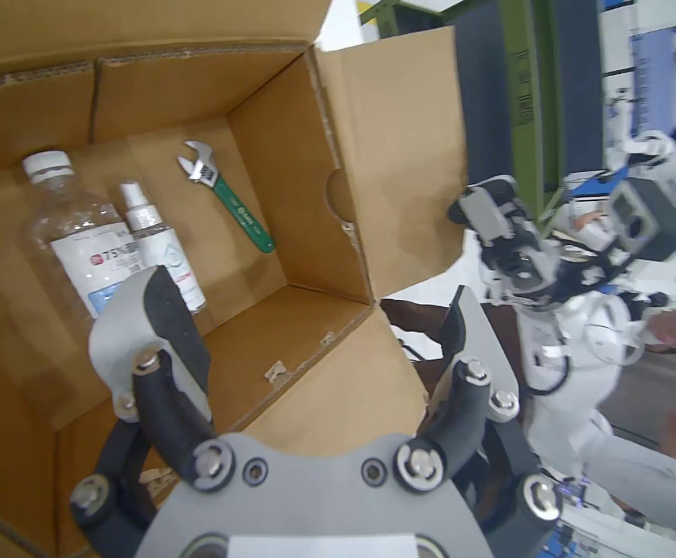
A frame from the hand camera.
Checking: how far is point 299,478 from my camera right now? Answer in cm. The depth is 5.7 cm.
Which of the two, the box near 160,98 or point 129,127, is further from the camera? I think point 129,127.
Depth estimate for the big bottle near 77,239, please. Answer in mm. Its depth is about 186 mm.
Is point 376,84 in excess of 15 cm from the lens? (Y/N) Y.
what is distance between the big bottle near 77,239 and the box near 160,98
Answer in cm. approx 12.2 cm
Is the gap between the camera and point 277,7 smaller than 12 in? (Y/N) Y.
